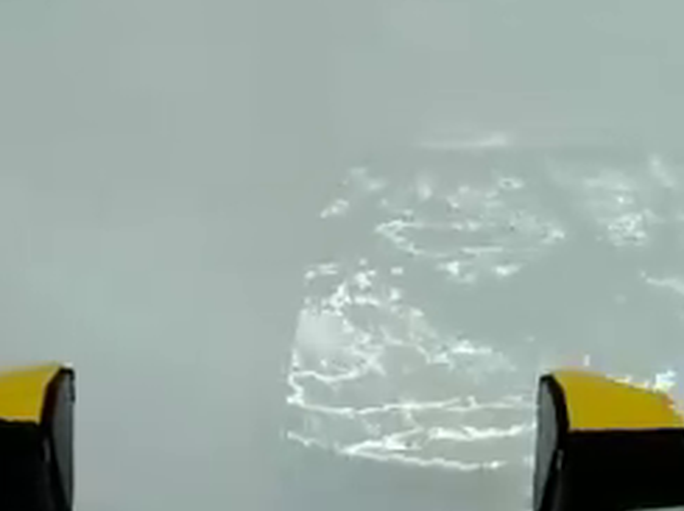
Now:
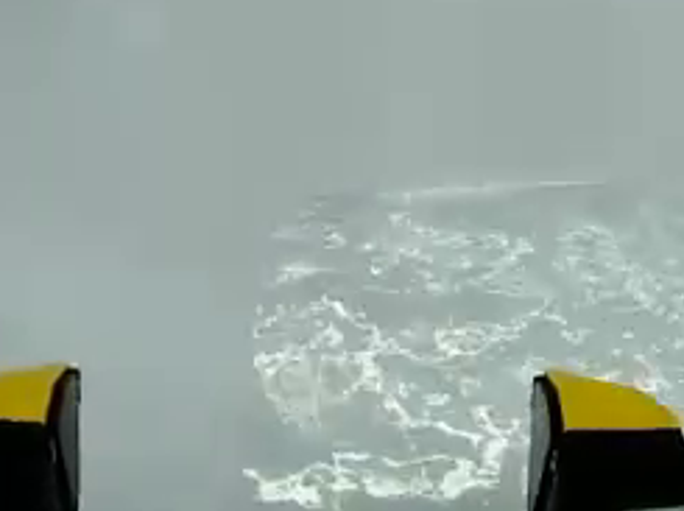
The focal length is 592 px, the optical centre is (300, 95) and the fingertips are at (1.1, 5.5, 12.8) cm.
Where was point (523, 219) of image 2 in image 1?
[549, 198]
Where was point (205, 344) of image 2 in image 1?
[234, 327]
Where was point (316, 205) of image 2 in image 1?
[349, 184]
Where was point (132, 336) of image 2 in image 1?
[160, 321]
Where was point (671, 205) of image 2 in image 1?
out of view
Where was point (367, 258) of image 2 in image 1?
[403, 234]
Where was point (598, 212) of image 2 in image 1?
[620, 192]
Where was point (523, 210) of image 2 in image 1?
[549, 191]
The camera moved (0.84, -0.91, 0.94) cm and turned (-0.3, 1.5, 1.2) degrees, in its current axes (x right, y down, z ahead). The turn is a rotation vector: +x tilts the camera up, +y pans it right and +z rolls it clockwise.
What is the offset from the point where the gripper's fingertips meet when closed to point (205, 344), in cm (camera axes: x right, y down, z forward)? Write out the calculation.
Same point in image 1: (234, 327)
Lens distortion: too large to triangulate
Depth by eye ≈ 18.0 cm
Right of the camera ≈ -3.1 cm
Down from the camera ≈ 8.2 cm
Offset = (right, down, depth) − fingertips = (-3.1, 8.2, 18.0) − (1.1, 5.5, 12.8) = (-4.2, 2.7, 5.2) cm
If I closed now, would that point be between the fingertips? no
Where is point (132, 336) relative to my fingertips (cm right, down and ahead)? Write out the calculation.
Same point in image 1: (160, 321)
Lens distortion: too large to triangulate
Depth by eye ≈ 18.6 cm
Right of the camera ≈ -5.8 cm
Down from the camera ≈ 8.3 cm
Offset = (right, down, depth) − fingertips = (-5.8, 8.3, 18.6) − (1.1, 5.5, 12.8) = (-6.9, 2.8, 5.8) cm
If I closed now, would that point be between the fingertips? no
